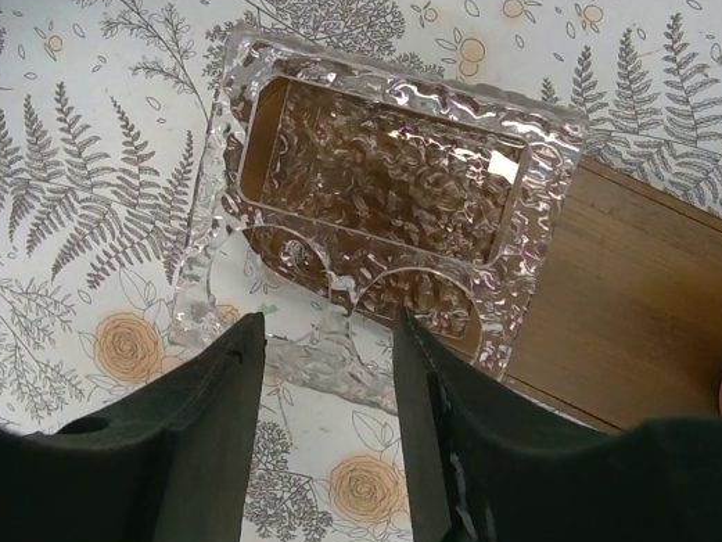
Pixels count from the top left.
depth from camera for pixel (552,280)
(in centimeters) Reply in plain English.
23.3 cm.
Give me the depth of pixel (293,298). (in centimeters) Reply in plain English.
Approximately 27.1 cm.
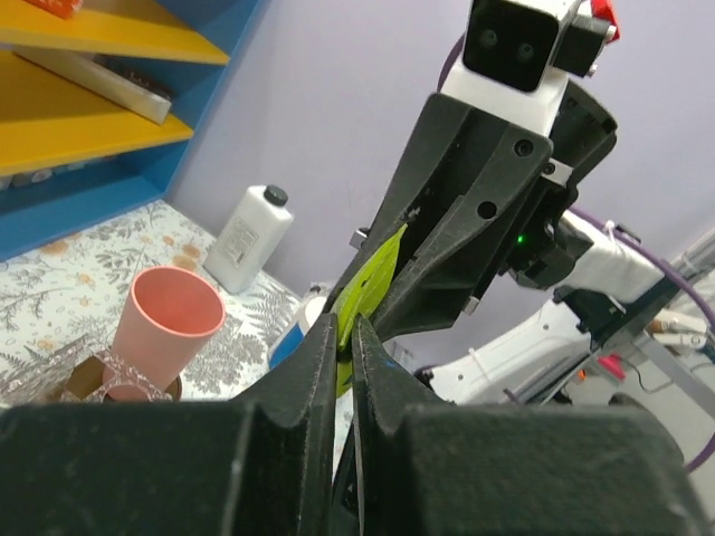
depth from camera for pixel (20,479)
(in centimeters) Reply in plain English.
3.0 cm.
Give me the depth of pixel (533,231). (in centimeters) Reply in plain English.
Approximately 32.0 cm.
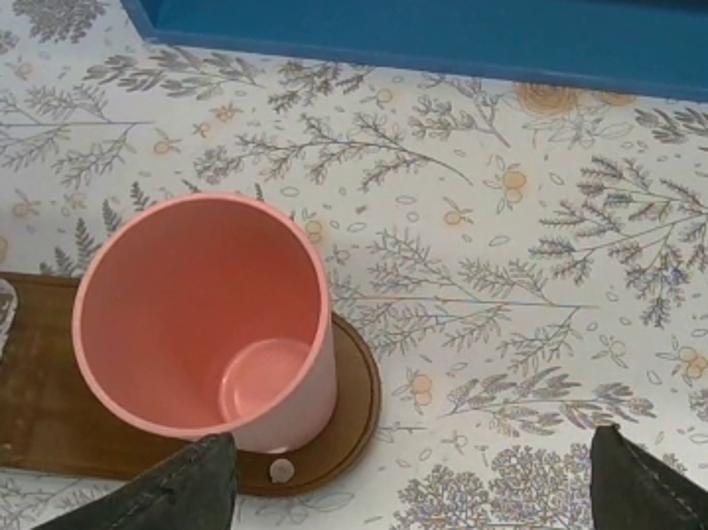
depth from camera for pixel (456,310)
(in centimeters) Reply in plain English.
41.8 cm.
Give me the depth of pixel (596,28). (in centimeters) Reply in plain English.
Approximately 46.6 cm.
